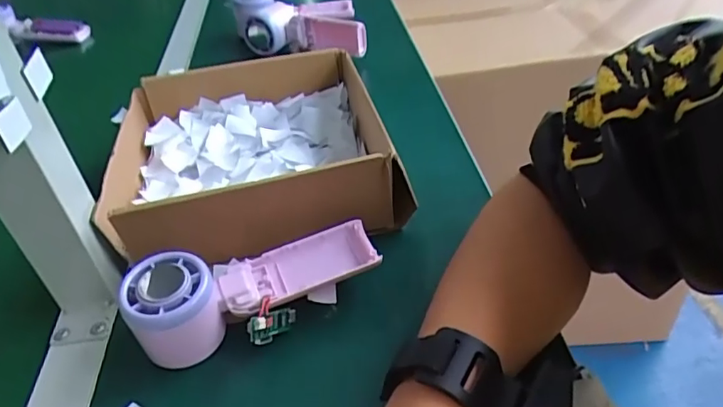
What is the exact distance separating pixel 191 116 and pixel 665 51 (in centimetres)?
40.1

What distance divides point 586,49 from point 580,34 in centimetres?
4.5

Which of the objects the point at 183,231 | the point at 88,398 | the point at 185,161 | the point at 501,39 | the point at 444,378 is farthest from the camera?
the point at 501,39

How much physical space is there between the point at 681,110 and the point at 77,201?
1.190 feet

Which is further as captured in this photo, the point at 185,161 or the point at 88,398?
the point at 185,161

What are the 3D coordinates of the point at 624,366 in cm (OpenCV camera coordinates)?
(54.7, 33.9, 113.3)

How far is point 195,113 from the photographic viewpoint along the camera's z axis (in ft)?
1.74

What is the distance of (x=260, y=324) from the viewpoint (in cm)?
33.5

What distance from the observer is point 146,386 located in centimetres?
34.6

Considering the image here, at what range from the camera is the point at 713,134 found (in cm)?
25.8

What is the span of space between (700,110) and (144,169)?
0.41 m

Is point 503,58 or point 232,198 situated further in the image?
point 503,58

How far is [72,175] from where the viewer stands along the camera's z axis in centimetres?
36.1

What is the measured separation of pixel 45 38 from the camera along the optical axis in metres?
0.81

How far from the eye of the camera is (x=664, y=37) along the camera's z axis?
0.32 m

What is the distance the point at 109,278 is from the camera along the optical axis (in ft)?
1.30

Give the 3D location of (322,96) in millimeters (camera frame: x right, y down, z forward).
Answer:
(-39, -107, 542)

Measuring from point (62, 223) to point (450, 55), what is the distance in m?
0.79

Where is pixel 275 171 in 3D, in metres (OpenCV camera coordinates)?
(-0.074, -0.028, 0.470)

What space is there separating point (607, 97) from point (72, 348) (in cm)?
37.0

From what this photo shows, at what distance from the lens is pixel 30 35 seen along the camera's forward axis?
79.9 cm

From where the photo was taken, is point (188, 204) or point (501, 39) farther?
point (501, 39)

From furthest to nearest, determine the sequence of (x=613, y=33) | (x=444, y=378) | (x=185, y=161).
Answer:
(x=613, y=33) > (x=185, y=161) > (x=444, y=378)
